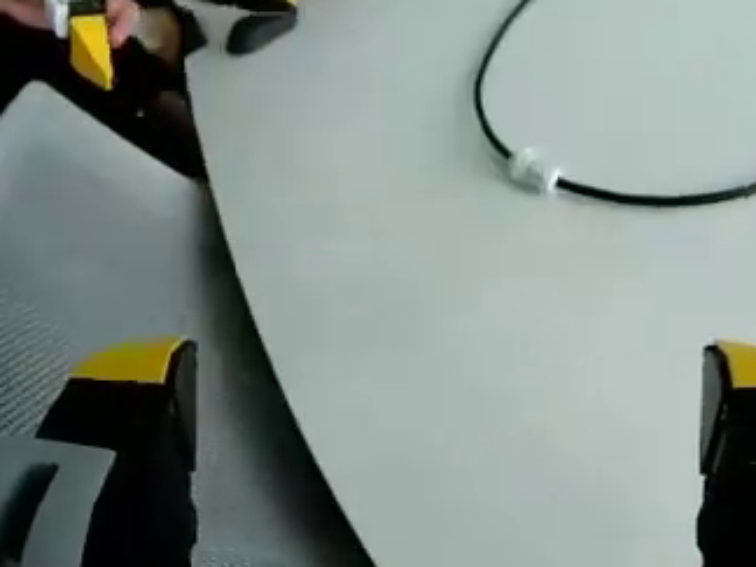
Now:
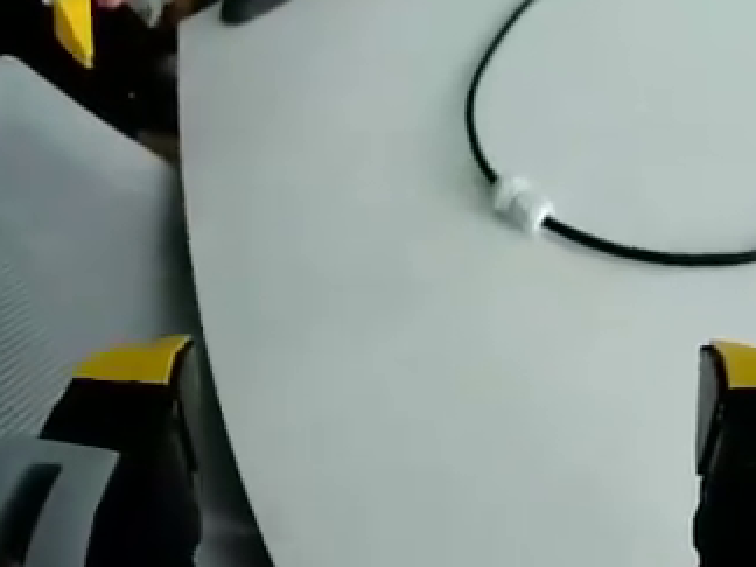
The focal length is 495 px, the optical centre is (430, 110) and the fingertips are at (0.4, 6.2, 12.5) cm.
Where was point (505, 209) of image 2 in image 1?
[520, 177]
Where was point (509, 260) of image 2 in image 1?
[526, 220]
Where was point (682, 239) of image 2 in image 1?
[675, 183]
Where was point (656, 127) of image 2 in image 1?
[642, 98]
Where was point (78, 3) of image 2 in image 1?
[95, 31]
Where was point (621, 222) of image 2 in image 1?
[622, 174]
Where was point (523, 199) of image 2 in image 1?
[537, 166]
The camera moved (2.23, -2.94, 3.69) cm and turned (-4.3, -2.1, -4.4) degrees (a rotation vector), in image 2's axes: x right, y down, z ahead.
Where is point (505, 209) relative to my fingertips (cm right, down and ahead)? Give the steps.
Same point in image 1: (520, 177)
Lens distortion: small
Corrected for the turn = (520, 177) rotated by (4.3, 2.1, 4.4) degrees = (534, 147)
Parallax in y = 147 - 209 = -62 px
Pixels from centre = 147 - 110 = 37 px
Depth = (focal length * move down - pixels from centre * move ahead) / parallax = (495 * (-2.94) - 37 * 3.69) / (-62) = (-1455.3 - 136.53) / (-62) = -1591.83 / (-62) = 25.7 cm
Right of the camera: about 4.0 cm
Down from the camera: about 5.3 cm
Offset = (right, down, depth) - fingertips = (4.0, 5.3, 25.7) - (0.4, 6.2, 12.5) = (3.6, -0.9, 13.2) cm
Would closing now pinch that exact spot? no
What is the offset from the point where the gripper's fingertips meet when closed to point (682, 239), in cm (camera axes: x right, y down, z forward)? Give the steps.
Same point in image 1: (675, 183)
Lens distortion: large, but it has little effect on this depth
Corrected for the turn = (675, 183) rotated by (4.3, 2.1, 4.4) degrees = (690, 166)
Parallax in y = 166 - 239 = -73 px
Pixels from centre = 166 - 110 = 56 px
Depth = (focal length * move down - pixels from centre * move ahead) / parallax = (495 * (-2.94) - 56 * 3.69) / (-73) = (-1455.3 - 206.64) / (-73) = -1661.94 / (-73) = 22.8 cm
Right of the camera: about 13.1 cm
Down from the camera: about 6.7 cm
Offset = (right, down, depth) - fingertips = (13.1, 6.7, 22.8) - (0.4, 6.2, 12.5) = (12.7, 0.5, 10.3) cm
Would closing now pinch that exact spot? no
